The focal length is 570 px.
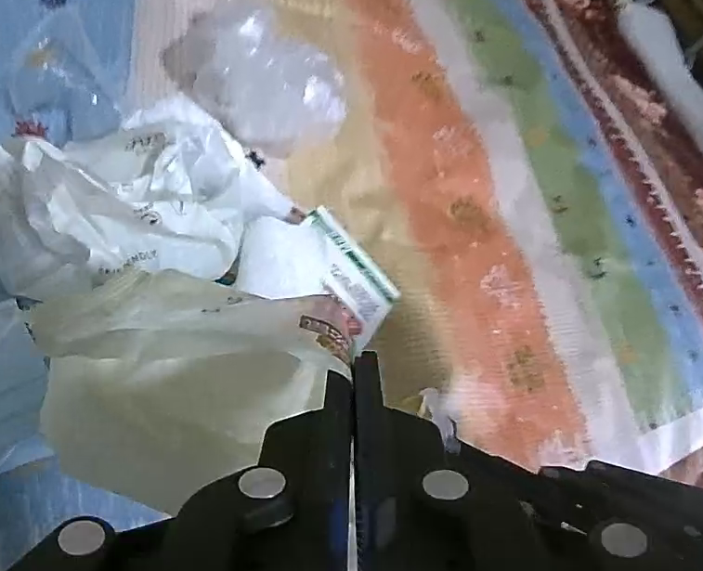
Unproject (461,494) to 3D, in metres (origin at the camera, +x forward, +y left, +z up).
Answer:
(0.079, -0.016, -0.031)

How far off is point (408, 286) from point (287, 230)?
119 mm

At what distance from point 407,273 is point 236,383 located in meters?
0.252

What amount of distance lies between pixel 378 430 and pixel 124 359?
2.86 inches

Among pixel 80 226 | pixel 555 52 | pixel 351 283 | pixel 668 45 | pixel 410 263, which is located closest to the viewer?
pixel 80 226

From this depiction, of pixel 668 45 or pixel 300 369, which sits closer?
pixel 300 369

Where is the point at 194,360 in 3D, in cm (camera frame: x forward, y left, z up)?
(13.8, 3.9, -1.9)

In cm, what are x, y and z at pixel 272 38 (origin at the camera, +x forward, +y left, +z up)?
(32.2, 4.8, 14.9)

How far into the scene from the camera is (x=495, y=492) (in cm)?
7.9

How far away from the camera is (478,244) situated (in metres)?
0.442

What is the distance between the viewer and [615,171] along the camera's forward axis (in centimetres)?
66.7

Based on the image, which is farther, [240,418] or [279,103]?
[279,103]

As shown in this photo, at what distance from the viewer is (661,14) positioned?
3.373 feet

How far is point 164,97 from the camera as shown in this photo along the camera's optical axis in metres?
0.336

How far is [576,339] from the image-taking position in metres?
0.454

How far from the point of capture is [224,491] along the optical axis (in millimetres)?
80

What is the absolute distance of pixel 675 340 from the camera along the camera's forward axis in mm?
542

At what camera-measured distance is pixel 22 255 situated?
0.234 metres

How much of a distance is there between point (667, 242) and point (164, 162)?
63.0 cm

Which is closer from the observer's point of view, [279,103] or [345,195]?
[279,103]

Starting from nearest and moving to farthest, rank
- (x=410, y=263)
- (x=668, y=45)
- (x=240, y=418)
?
(x=240, y=418) → (x=410, y=263) → (x=668, y=45)

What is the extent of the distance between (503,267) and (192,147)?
26.8 centimetres

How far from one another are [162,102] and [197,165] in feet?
0.244
